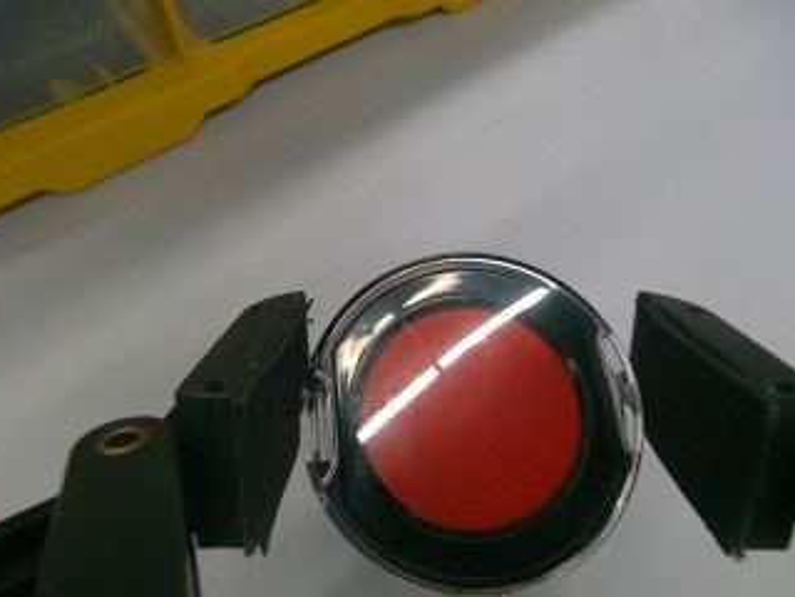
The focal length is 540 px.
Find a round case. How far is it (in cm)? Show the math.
Location: (470, 421)
Opposite edges: (311, 422), (639, 422)
Size in pixels = 639 - 311 = 328 px
True size ≈ 5.0 cm
Depth = focal length · true size / size in pixels = 540 · 5.0 / 328 = 8.2 cm
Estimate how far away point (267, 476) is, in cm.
7.5
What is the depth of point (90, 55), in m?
0.182
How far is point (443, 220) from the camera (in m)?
0.205
